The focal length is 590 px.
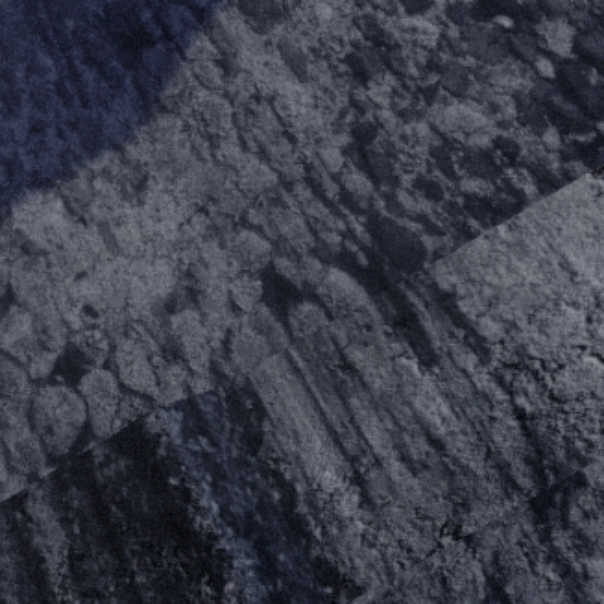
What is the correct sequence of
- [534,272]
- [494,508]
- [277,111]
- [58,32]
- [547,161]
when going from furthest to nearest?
1. [58,32]
2. [277,111]
3. [547,161]
4. [534,272]
5. [494,508]

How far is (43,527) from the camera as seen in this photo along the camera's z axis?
55.2 inches

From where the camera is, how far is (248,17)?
3.15 m

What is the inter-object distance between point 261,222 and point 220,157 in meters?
0.42

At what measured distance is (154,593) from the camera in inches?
52.2

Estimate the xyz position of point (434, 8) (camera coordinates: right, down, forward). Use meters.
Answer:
(0.69, -1.53, 3.03)

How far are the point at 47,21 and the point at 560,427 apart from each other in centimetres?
338

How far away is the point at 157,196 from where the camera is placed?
2952 mm

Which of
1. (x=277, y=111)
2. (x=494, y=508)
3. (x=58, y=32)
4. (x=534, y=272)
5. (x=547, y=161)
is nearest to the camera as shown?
(x=494, y=508)

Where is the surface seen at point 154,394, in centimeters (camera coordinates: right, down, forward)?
(-68, 42, 271)

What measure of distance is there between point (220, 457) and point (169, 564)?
0.26 m

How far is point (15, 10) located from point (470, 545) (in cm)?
367

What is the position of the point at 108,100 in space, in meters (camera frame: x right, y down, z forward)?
(-1.05, -1.09, 3.12)

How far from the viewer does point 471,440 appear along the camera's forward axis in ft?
4.85

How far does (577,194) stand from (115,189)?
221 centimetres

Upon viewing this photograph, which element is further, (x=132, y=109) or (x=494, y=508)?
(x=132, y=109)

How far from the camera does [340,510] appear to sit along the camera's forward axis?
1474mm

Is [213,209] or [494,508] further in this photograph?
[213,209]

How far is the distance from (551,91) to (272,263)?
1.58m

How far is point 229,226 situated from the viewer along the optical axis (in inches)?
113

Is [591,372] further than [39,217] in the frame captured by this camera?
No

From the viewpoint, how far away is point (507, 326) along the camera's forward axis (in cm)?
153

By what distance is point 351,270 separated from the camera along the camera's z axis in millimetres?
2743
